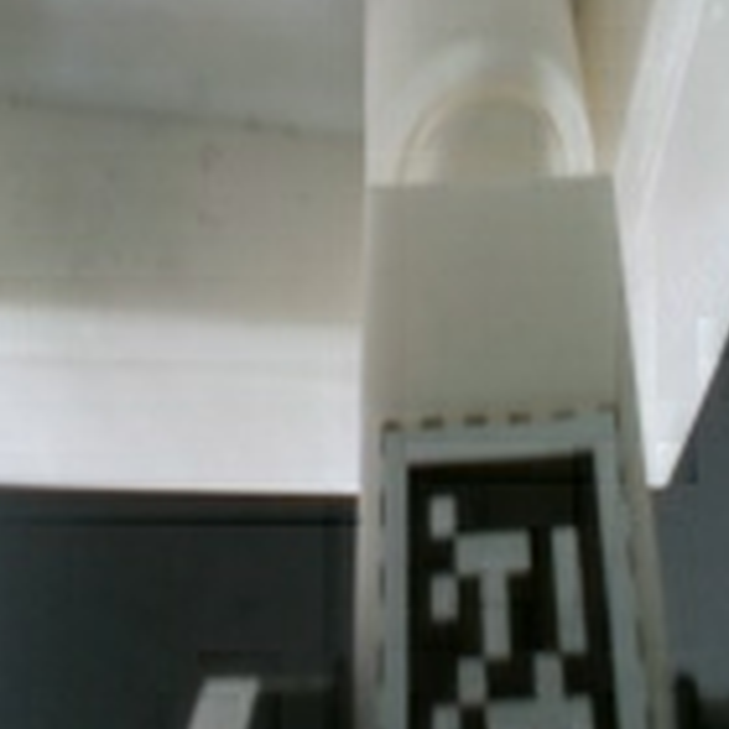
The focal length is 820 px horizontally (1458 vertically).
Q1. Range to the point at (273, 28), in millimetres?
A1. 138

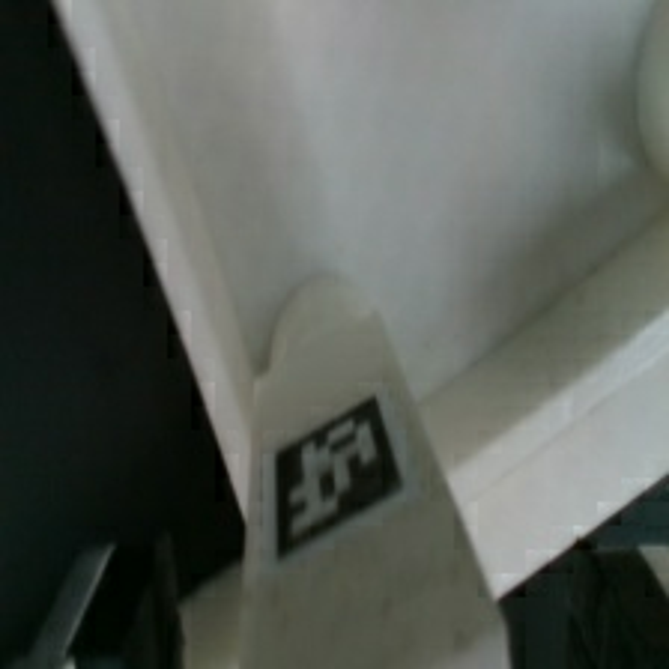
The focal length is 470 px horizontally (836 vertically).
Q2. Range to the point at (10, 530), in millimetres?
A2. 144

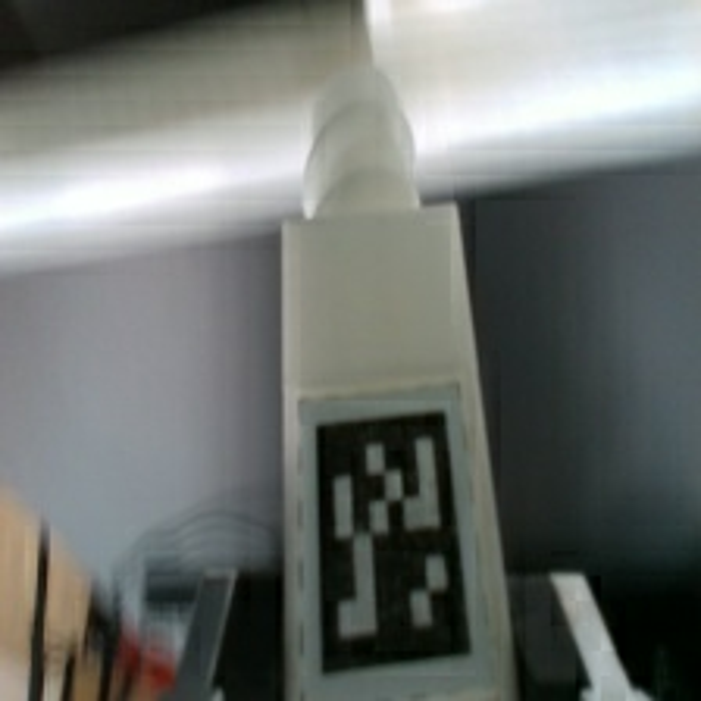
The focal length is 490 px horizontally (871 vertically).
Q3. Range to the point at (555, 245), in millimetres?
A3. 239

